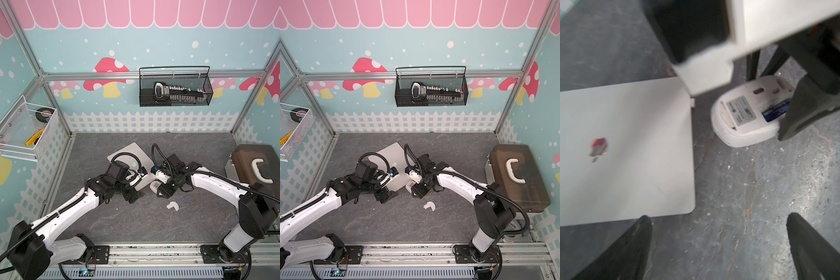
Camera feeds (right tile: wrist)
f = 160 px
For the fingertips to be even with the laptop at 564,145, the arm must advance 16.7 cm.
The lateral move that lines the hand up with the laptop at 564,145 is 26.1 cm left.
